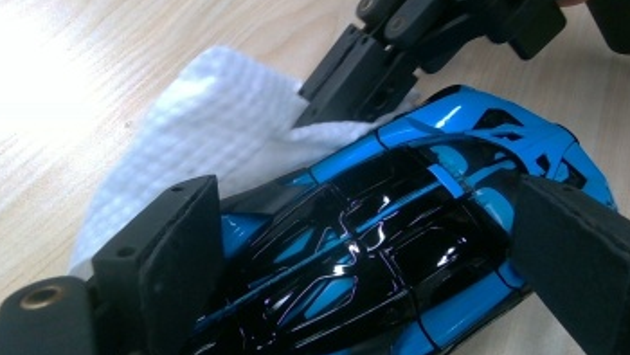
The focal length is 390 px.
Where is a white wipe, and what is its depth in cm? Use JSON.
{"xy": [216, 130], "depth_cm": 10.7}
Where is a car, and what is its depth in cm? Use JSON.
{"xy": [369, 276], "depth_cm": 9.2}
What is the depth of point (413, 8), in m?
0.111
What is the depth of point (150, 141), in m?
0.103
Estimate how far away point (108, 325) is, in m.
0.058
